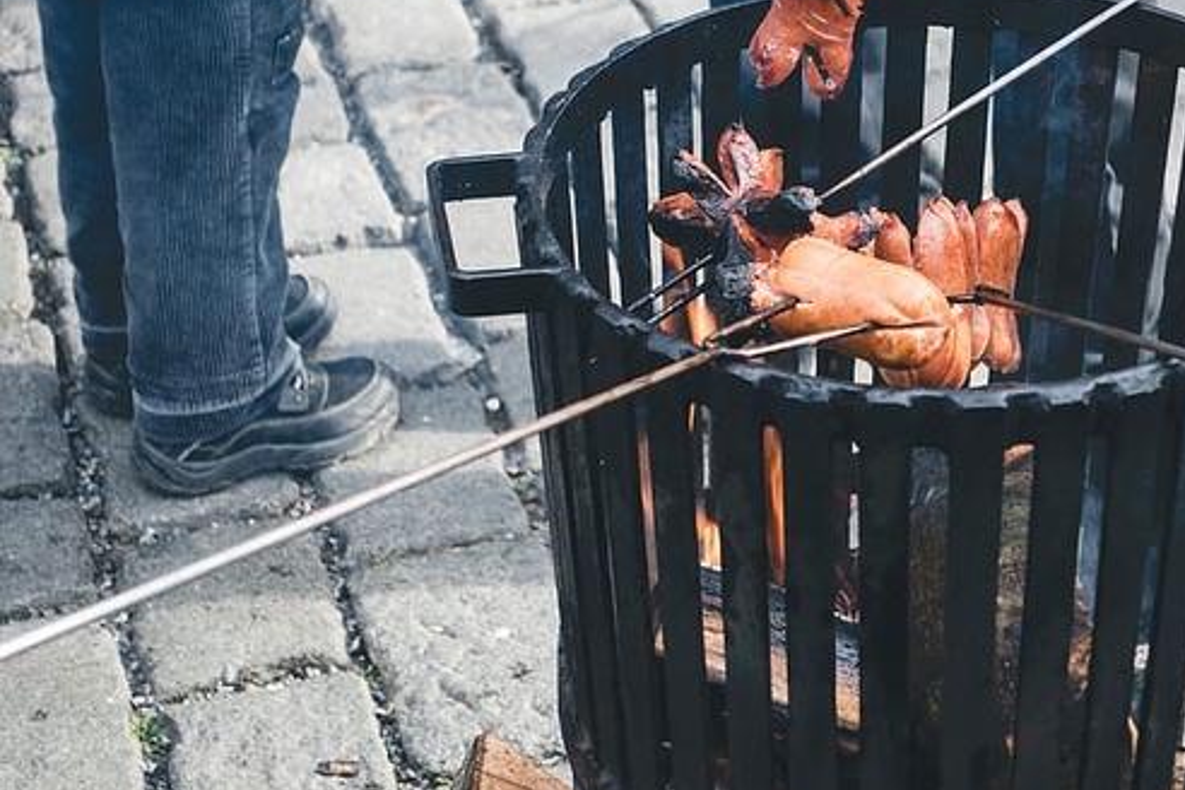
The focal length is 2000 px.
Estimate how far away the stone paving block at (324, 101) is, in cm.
449.2
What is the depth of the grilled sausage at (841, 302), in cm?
206.4
